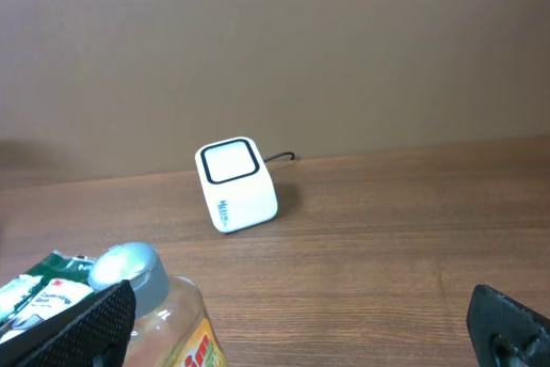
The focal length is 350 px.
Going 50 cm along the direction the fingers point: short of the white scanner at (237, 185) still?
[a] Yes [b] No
b
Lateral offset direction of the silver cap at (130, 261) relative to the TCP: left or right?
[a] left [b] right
a
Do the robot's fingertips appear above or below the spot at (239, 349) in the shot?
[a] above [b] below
a
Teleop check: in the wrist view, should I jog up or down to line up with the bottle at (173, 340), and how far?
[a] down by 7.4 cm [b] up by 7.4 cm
a
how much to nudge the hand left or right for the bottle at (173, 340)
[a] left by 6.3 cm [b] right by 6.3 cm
a
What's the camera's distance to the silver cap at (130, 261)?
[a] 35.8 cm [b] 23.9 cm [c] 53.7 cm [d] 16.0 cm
d
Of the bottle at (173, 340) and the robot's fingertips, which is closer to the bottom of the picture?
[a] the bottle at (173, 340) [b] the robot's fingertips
a
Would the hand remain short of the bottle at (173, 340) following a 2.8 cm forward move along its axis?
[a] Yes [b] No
a
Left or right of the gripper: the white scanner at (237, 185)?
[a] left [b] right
a
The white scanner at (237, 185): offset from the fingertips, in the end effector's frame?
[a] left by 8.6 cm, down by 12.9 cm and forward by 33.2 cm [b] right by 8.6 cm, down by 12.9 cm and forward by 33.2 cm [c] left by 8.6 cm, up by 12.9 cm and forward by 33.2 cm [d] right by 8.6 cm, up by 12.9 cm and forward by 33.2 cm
a
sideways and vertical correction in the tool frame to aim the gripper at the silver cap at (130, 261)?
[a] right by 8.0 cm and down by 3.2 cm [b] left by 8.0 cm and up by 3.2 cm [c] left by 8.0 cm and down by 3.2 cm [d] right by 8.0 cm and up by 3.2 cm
c
